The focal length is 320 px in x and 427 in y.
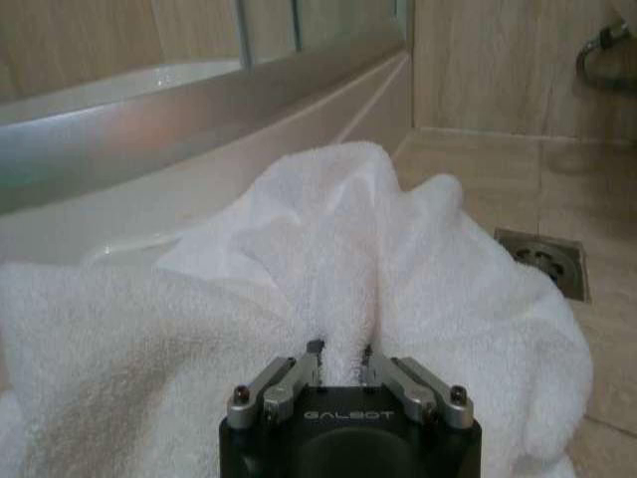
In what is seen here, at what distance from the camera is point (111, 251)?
0.335 m

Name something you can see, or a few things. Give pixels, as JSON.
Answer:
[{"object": "towel", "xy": [328, 269]}]

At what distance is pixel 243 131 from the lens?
333mm

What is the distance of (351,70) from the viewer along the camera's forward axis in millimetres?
539

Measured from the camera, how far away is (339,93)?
20.18 inches

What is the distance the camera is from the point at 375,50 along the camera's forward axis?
2.004 ft
